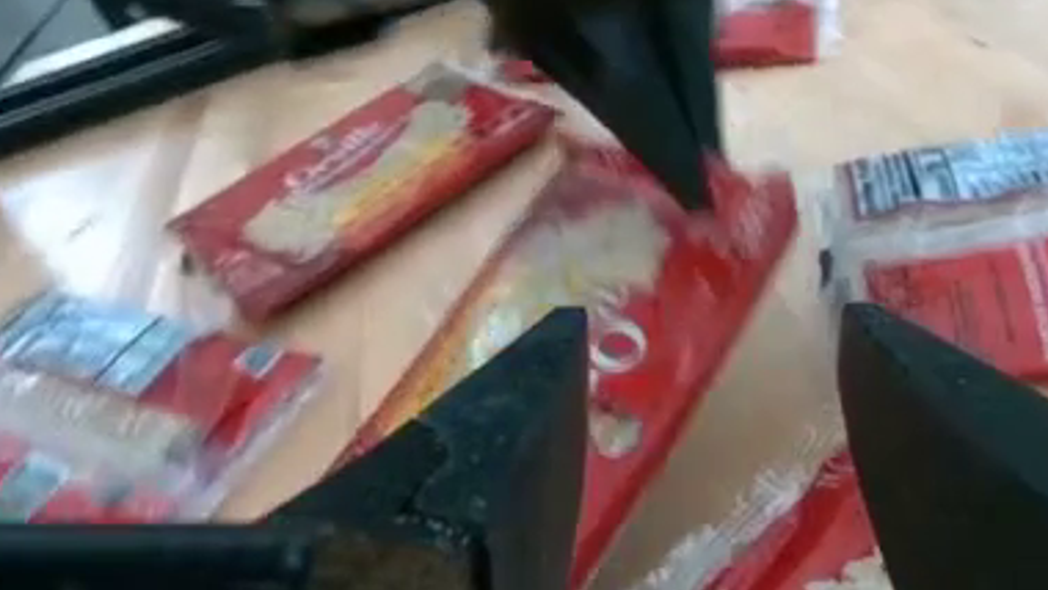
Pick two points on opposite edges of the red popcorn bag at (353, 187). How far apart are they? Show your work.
Real span ≈ 14.4 cm
Endpoints: (212, 274), (506, 94)
Span in pixels = √((506 - 212)² + (274 - 94)²) = 345 px
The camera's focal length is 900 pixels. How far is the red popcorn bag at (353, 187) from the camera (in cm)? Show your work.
Depth = focal length × real span / span in pixels = 900 × 14.4 / 345 = 37.6 cm
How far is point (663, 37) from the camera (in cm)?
23.3
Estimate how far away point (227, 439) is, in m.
0.28
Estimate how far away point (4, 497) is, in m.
0.28
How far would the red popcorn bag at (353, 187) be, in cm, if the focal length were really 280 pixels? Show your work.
Depth = focal length × real span / span in pixels = 280 × 14.4 / 345 = 11.7 cm
